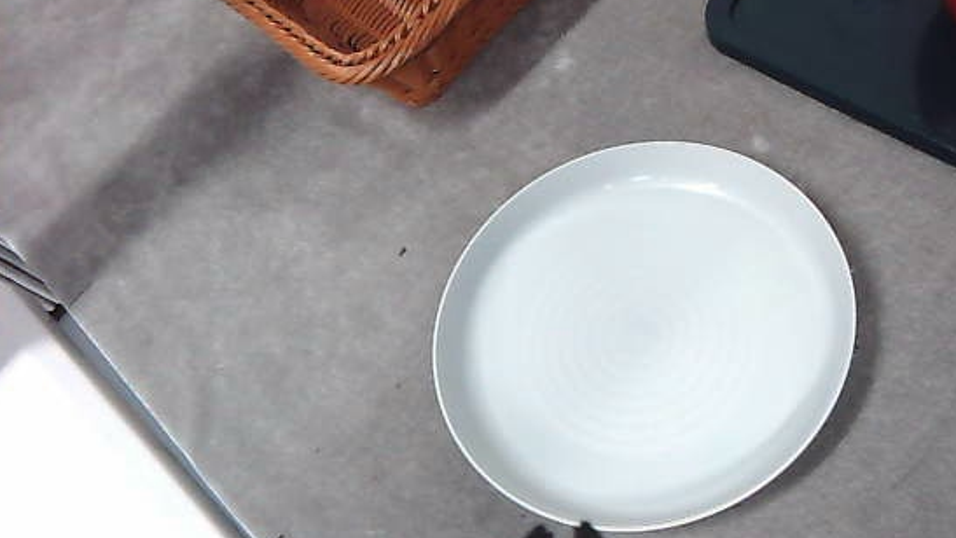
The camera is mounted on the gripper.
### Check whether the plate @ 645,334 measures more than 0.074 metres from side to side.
yes

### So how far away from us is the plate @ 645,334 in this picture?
About 35.5 centimetres.

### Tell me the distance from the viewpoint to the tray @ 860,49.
The tray @ 860,49 sits about 37.9 centimetres away.

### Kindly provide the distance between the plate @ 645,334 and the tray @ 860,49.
I get 17.4 centimetres.

